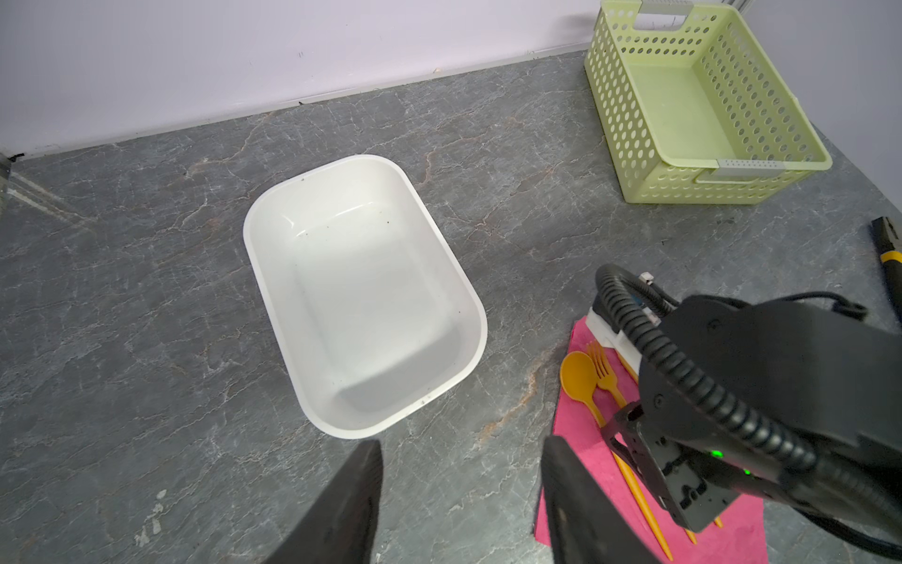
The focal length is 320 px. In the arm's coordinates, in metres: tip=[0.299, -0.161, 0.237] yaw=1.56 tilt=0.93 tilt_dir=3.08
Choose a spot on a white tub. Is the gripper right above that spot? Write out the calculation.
White tub: at (360, 293)
Going straight down, the gripper lands at: (438, 453)
Error right in the image ~ -0.087 m
Error up in the image ~ 0.145 m
Image right, in the arm's axes = (cos(yaw), sin(yaw)) = (cos(1.56), sin(1.56)) = (0.011, 1.000)
Image up, in the arm's axes = (-sin(yaw), cos(yaw)) = (-1.000, 0.011)
Move = error right * image right + error up * image up = -0.087 * (0.011, 1.000) + 0.145 * (-1.000, 0.011) = (-0.146, -0.085) m
New position = tip + move = (0.299, -0.161) + (-0.146, -0.085) = (0.153, -0.246) m
Distance to move = sqrt((-0.146)**2 + (-0.085)**2) = 0.169 m
Lined up (within 0.02 m)? 0.169 >= 0.02, so no
